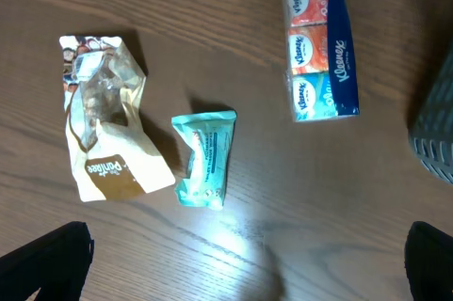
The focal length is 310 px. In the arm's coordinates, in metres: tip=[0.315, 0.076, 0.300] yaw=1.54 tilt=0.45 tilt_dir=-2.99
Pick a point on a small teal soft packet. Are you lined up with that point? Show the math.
Small teal soft packet: at (205, 128)
Where the gripper would land: (255, 153)
Offset right in the picture ≈ -0.058 m
Offset up in the picture ≈ 0.033 m
Picture right, in the arm's axes = (cos(yaw), sin(yaw)) = (cos(1.54), sin(1.54)) = (0.031, 1.000)
Picture up, in the arm's axes = (-sin(yaw), cos(yaw)) = (-1.000, 0.031)
Move = offset right × picture right + offset up × picture up = -0.058 × (0.031, 1.000) + 0.033 × (-1.000, 0.031) = (-0.035, -0.057) m
New position = tip + move = (0.315, 0.076) + (-0.035, -0.057) = (0.280, 0.019) m
Distance to move = √((-0.035)² + (-0.057)²) = 0.067 m
Lined up (within 0.02 m)? 0.067 ≥ 0.02, so no
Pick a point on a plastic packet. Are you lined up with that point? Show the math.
Plastic packet: at (320, 73)
Where the gripper would land: (255, 153)
Offset right in the picture ≈ 0.073 m
Offset up in the picture ≈ 0.095 m
Picture right, in the arm's axes = (cos(yaw), sin(yaw)) = (cos(1.54), sin(1.54)) = (0.031, 1.000)
Picture up, in the arm's axes = (-sin(yaw), cos(yaw)) = (-1.000, 0.031)
Move = offset right × picture right + offset up × picture up = 0.073 × (0.031, 1.000) + 0.095 × (-1.000, 0.031) = (-0.093, 0.076) m
New position = tip + move = (0.315, 0.076) + (-0.093, 0.076) = (0.222, 0.152) m
Distance to move = √((-0.093)² + 0.076²) = 0.120 m
Lined up (within 0.02 m)? 0.120 ≥ 0.02, so no
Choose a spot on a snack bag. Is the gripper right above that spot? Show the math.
Snack bag: at (119, 167)
Where the gripper would land: (255, 153)
Offset right in the picture ≈ -0.169 m
Offset up in the picture ≈ -0.018 m
Picture right, in the arm's axes = (cos(yaw), sin(yaw)) = (cos(1.54), sin(1.54)) = (0.031, 1.000)
Picture up, in the arm's axes = (-sin(yaw), cos(yaw)) = (-1.000, 0.031)
Move = offset right × picture right + offset up × picture up = -0.169 × (0.031, 1.000) + (-0.018) × (-1.000, 0.031) = (0.013, -0.170) m
New position = tip + move = (0.315, 0.076) + (0.013, -0.170) = (0.328, -0.094) m
Distance to move = √(0.013² + (-0.170)²) = 0.170 m
Lined up (within 0.02 m)? 0.170 ≥ 0.02, so no
